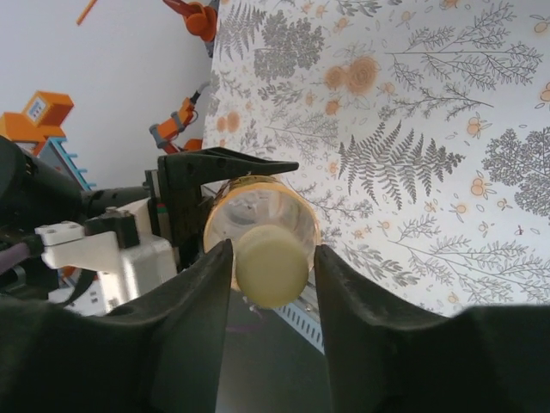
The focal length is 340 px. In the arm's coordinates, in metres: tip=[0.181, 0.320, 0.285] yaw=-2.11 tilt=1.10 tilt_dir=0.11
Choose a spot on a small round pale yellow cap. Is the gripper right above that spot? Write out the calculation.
Small round pale yellow cap: pixel (271, 271)
Spot straight below the gripper: (490, 210)
Gap right in the picture ≈ 0.011 m (as if seen from straight overhead; perspective puts the point's pixel left of the landing spot)
Gap up in the picture ≈ -0.006 m
Picture right, in the arm's axes = (cos(yaw), sin(yaw)) = (cos(-2.11), sin(-2.11)) = (-0.513, -0.858)
Picture up, in the arm's axes = (-sin(yaw), cos(yaw)) = (0.858, -0.513)
Move = gap right · picture right + gap up · picture up = 0.011 · (-0.513, -0.858) + (-0.006) · (0.858, -0.513) = (-0.011, -0.006) m
Target = tip + move = (0.181, 0.320) + (-0.011, -0.006) = (0.170, 0.314) m
Distance to move = √((-0.011)² + (-0.006)²) = 0.013 m
Lined up (within 0.02 m)? 0.013 < 0.02, so yes
